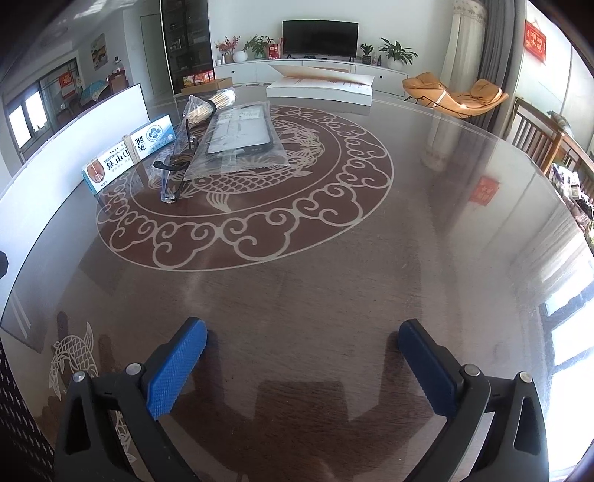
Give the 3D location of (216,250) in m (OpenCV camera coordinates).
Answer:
(-0.056, -0.003, 0.146)

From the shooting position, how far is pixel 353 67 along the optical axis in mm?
1877

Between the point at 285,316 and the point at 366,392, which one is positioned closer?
the point at 366,392

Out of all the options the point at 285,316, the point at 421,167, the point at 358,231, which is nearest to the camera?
the point at 285,316

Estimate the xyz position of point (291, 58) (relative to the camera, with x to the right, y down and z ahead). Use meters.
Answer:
(-0.106, -2.346, 1.972)

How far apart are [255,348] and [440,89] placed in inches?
76.06

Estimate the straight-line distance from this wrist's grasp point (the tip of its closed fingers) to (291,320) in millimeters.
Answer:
13

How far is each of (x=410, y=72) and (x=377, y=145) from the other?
2694mm

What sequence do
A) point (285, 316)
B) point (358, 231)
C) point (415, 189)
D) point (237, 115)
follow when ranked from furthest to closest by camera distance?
point (237, 115)
point (415, 189)
point (358, 231)
point (285, 316)

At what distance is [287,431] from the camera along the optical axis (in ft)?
0.273

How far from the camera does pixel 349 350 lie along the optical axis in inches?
4.26

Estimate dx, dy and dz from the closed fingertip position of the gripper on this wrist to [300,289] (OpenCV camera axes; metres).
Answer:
(-0.001, -0.017, 0.000)

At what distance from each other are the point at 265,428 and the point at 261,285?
0.079 m

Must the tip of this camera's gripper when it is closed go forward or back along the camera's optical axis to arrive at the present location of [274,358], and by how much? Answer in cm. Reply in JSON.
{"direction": "back", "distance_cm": 2.4}

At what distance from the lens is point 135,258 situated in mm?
141

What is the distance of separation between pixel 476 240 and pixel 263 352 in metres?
0.185

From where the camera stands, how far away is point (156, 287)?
0.420 ft

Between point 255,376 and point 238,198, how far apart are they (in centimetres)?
13.4

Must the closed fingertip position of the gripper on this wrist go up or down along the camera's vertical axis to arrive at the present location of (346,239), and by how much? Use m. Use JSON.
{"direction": "up", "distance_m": 0.047}

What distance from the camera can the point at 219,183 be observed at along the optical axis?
191 millimetres

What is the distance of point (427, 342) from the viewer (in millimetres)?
83

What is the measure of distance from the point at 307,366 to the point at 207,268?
0.085 meters

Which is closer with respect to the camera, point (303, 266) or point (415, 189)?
point (303, 266)

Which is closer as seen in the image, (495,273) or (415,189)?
(495,273)

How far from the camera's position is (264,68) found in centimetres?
207.6

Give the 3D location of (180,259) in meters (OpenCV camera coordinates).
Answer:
(-0.082, 0.003, 0.141)

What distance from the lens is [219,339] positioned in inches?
4.35
